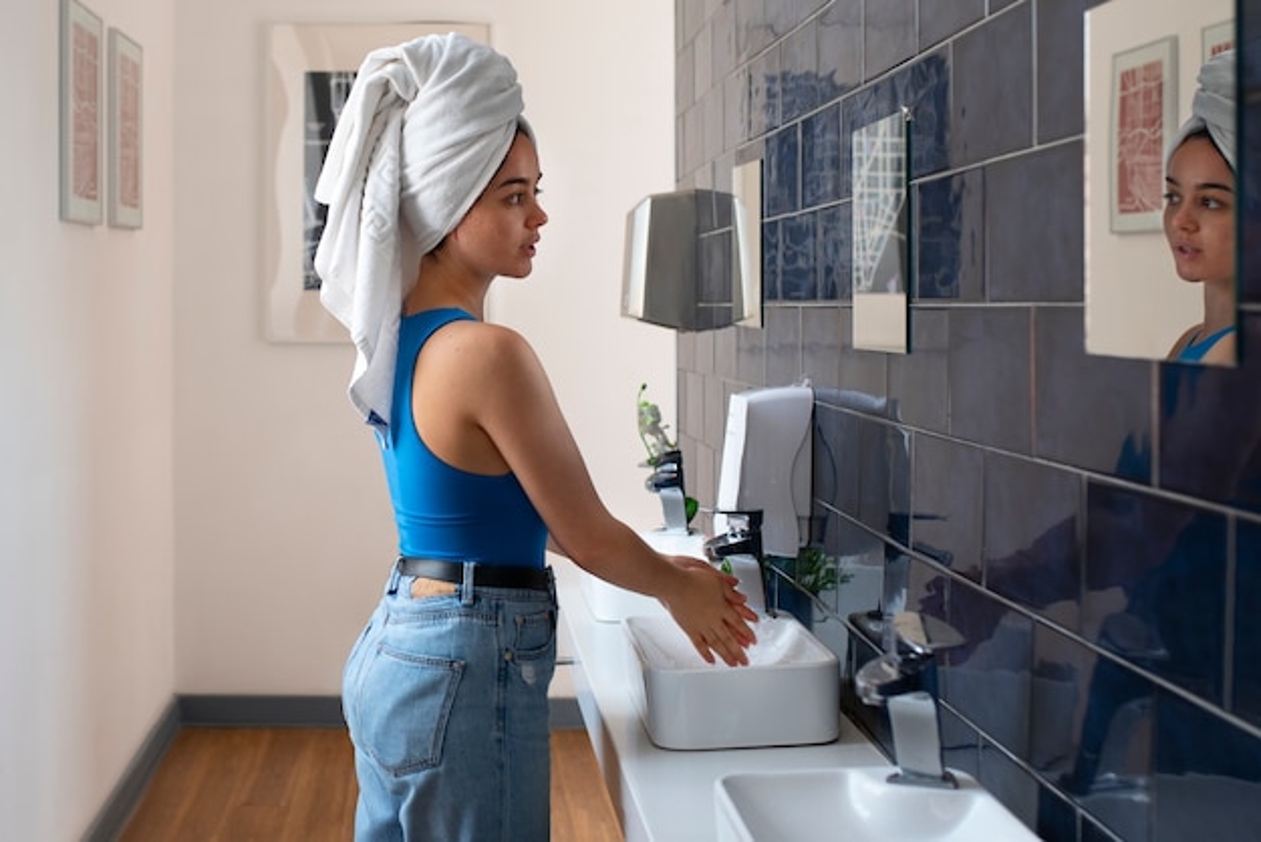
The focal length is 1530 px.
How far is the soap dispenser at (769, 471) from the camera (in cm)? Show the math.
Opposite edges: (785, 386), (766, 556)
Physical span ≈ 29.1 cm
Span in the image = √((785 - 766)² + (556 - 386)²) = 171 px
Depth = focal length × physical span / span in the image = 1530 × 29.1 / 171 = 260.4 cm
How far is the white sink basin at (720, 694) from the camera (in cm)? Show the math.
Opposite edges: (641, 681), (839, 681)
Physical span ≈ 27.2 cm
Span in the image = 839 - 641 = 198 px
Depth = focal length × physical span / span in the image = 1530 × 27.2 / 198 = 210.2 cm
